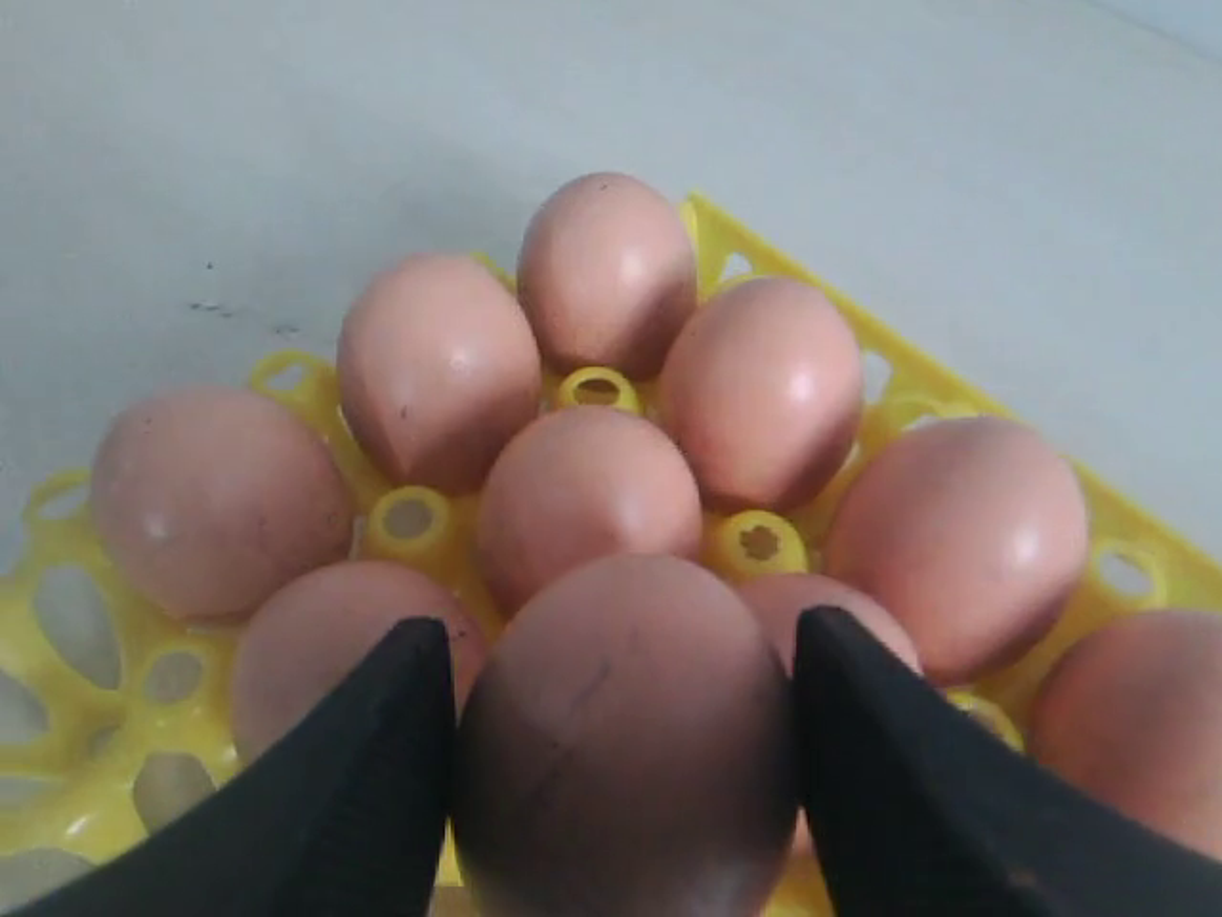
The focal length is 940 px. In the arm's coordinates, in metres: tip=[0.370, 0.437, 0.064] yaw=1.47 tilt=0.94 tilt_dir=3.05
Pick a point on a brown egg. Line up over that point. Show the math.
Brown egg: at (621, 747)
Going straight down, the gripper lands at: (619, 686)
Error right in the image: about -0.001 m
Error up in the image: about -0.012 m
Image right, in the arm's axes = (cos(yaw), sin(yaw)) = (cos(1.47), sin(1.47)) = (0.101, 0.995)
Image up, in the arm's axes = (-sin(yaw), cos(yaw)) = (-0.995, 0.101)
Move = error right * image right + error up * image up = -0.001 * (0.101, 0.995) + (-0.012) * (-0.995, 0.101) = (0.012, -0.002) m
Goal = tip + move = (0.370, 0.437) + (0.012, -0.002) = (0.382, 0.435) m
Distance to move = sqrt(0.012^2 + (-0.002)^2) = 0.012 m
Lined up before moving (within 0.02 m)? 0.012 < 0.02, so yes
